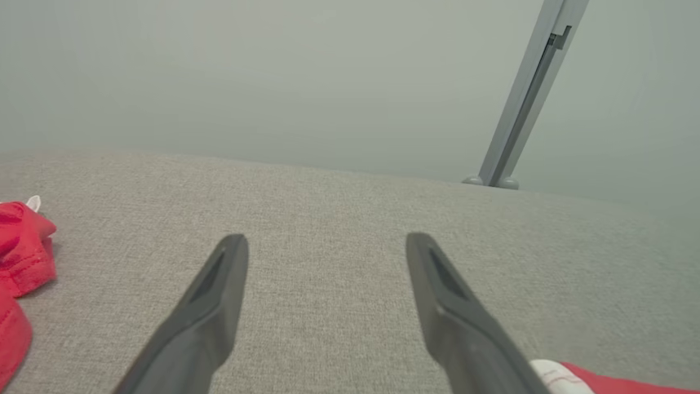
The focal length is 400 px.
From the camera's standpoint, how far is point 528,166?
0.75m

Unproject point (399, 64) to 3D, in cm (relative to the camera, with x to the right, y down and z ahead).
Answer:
(7.7, -20.5, 63.1)

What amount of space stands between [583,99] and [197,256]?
684mm

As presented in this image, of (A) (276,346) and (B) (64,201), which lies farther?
(B) (64,201)

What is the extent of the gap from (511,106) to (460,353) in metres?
0.68

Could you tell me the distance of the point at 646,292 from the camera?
11.30 inches

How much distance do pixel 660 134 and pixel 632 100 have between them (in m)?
0.10

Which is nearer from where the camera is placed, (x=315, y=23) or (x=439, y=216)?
(x=439, y=216)

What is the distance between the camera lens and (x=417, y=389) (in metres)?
0.19

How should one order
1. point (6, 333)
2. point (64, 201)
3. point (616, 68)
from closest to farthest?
1. point (6, 333)
2. point (64, 201)
3. point (616, 68)

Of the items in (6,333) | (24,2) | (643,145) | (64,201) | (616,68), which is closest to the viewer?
(6,333)

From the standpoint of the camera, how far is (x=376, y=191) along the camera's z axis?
0.37 m

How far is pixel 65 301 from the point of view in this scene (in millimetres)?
207

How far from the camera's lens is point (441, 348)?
8.1 cm

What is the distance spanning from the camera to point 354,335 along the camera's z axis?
0.700 ft

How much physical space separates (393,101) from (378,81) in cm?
4.1

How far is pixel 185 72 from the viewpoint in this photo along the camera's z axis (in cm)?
61.6

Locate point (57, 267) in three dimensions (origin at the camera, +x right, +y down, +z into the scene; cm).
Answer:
(-17.4, 4.2, 22.8)

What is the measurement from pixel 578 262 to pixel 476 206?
96mm

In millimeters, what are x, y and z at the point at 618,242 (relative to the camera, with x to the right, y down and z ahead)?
(235, 40, 351)

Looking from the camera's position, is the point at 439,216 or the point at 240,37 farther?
the point at 240,37

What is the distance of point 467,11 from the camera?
598mm

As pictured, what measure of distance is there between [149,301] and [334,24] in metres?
0.50
